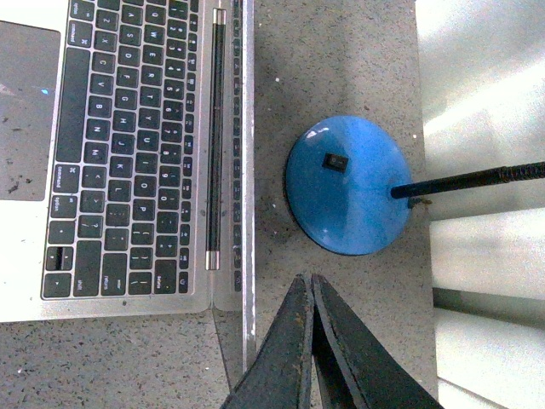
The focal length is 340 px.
**Question:** Is the little black switch at <339, 160> further back in the scene than the thin black stem at <469, 181>?
[A] No [B] Yes
**Answer:** [B] Yes

**Question:** If I drew a straight line from the thin black stem at <469, 181> to pixel <190, 256>, how long would it be?
[A] 2.1 centimetres [B] 22.0 centimetres [C] 4.6 centimetres [D] 10.0 centimetres
**Answer:** [B] 22.0 centimetres

**Question:** Say the depth of pixel <70, 146>.
[A] 25.7 centimetres [B] 17.5 centimetres
**Answer:** [A] 25.7 centimetres

**Question:** Determine whether pixel <420, 104> is located at a distance greater than 24 centimetres from the camera.
[A] Yes [B] No
**Answer:** [A] Yes

**Question:** What's the depth to pixel <15, 252>?
[A] 7.3 centimetres [B] 42.6 centimetres [C] 23.6 centimetres [D] 13.1 centimetres
**Answer:** [C] 23.6 centimetres

**Question:** Checking: how far is pixel <190, 256> from my camera right now?
[A] 109.9 centimetres [B] 55.1 centimetres [C] 27.6 centimetres [D] 219.3 centimetres
**Answer:** [C] 27.6 centimetres

**Question:** How far away does pixel <431, 166> sit from the point where this was shot?
[A] 18.1 centimetres [B] 4.0 centimetres [C] 8.5 centimetres [D] 38.4 centimetres
**Answer:** [D] 38.4 centimetres

**Question:** Tell me how far into the scene pixel <61, 299> sits, measured from the camera.
[A] 38.2 centimetres [B] 24.2 centimetres
**Answer:** [B] 24.2 centimetres

